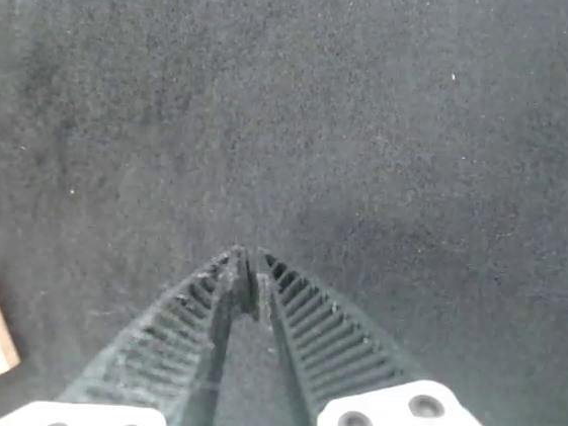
> Tell me how far into the scene the spot at 295,242 sits, measured from the camera.
about 16.7 cm
> What distance separates the spot at 197,259 from the camera?
about 16.4 cm
> distance the spot at 295,242 and the spot at 455,223
about 5.9 cm
> Give the depth of the spot at 345,197 relative to the camera.
about 16.8 cm
> From where this photo was taken, how far away is the spot at 241,392?
about 16.4 cm
> How far is the spot at 470,222 from me, looking through this camera?
about 17.0 cm
> Could you work out the distance between the spot at 197,259 and the spot at 470,222?
about 10.0 cm
